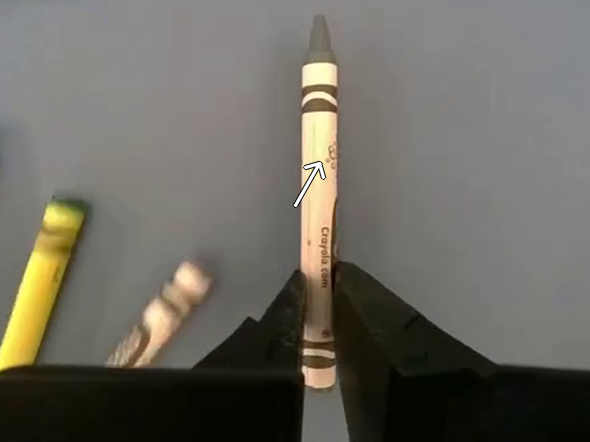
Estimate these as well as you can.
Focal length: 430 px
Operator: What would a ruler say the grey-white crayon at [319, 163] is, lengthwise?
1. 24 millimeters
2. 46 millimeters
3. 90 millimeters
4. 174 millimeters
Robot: 3
